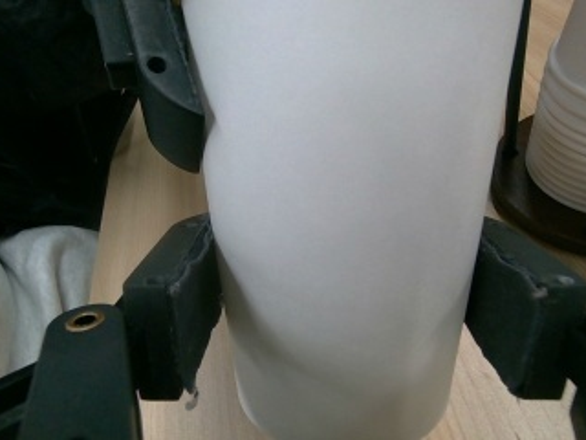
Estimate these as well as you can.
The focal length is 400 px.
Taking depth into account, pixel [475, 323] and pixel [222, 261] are 2.2 inches apart.
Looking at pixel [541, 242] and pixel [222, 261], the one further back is pixel [541, 242].
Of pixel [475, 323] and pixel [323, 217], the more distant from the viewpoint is pixel [475, 323].
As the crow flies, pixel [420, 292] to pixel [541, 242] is 6.6 inches.
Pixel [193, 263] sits 2.9 inches from the camera.
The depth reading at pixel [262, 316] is 3.1 inches.
